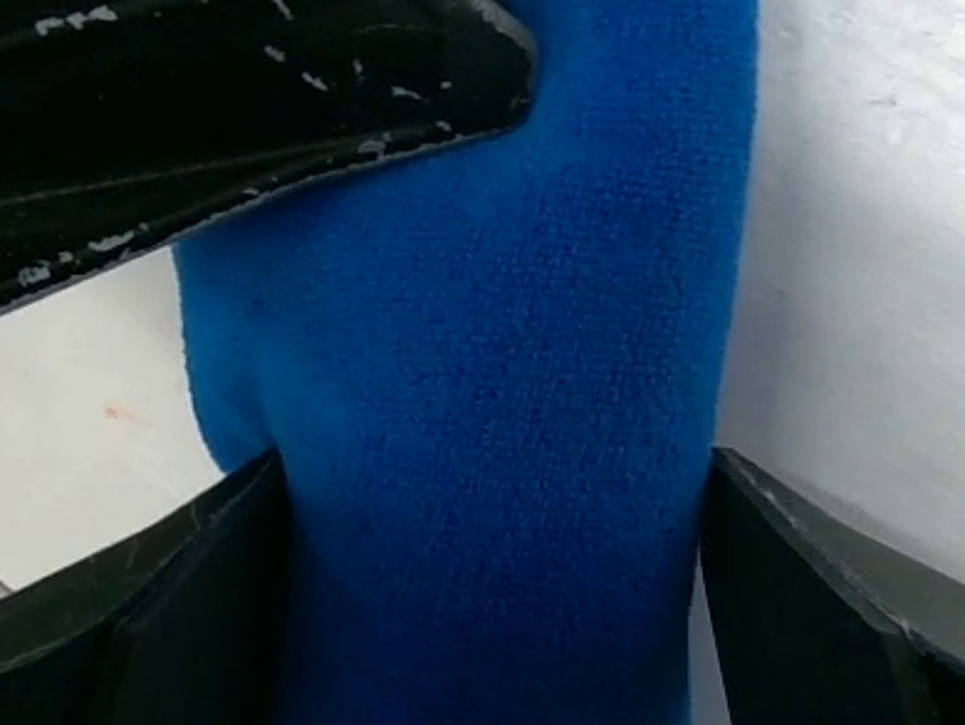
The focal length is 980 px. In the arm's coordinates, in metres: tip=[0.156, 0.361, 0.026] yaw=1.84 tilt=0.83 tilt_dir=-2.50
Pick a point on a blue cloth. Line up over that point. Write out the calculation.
Blue cloth: pixel (471, 337)
Spot straight below the gripper: (500, 471)
Error right in the image ~ 0.009 m, ignoring height (the point only appears left of the landing spot because of the viewpoint)
Error up in the image ~ 0.024 m
Image right, in the arm's axes = (cos(yaw), sin(yaw)) = (cos(1.84), sin(1.84)) = (-0.266, 0.964)
Image up, in the arm's axes = (-sin(yaw), cos(yaw)) = (-0.964, -0.266)
Move = error right * image right + error up * image up = 0.009 * (-0.266, 0.964) + 0.024 * (-0.964, -0.266) = (-0.026, 0.002) m
New position = tip + move = (0.156, 0.361) + (-0.026, 0.002) = (0.130, 0.363) m
Length of the move = sqrt((-0.026)**2 + 0.002**2) = 0.026 m
Already lined up (within 0.02 m)? 0.026 >= 0.02, so no
